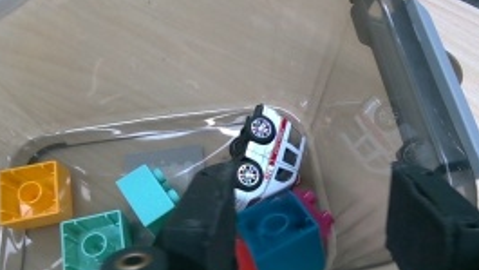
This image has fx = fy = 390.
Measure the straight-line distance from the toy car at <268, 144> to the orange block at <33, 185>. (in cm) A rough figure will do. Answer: 14 cm
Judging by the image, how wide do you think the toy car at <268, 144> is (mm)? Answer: 41 mm
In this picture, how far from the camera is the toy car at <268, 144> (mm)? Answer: 218 mm
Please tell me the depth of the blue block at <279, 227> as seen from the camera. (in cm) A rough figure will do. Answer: 21 cm
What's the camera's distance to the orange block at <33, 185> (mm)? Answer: 222 mm
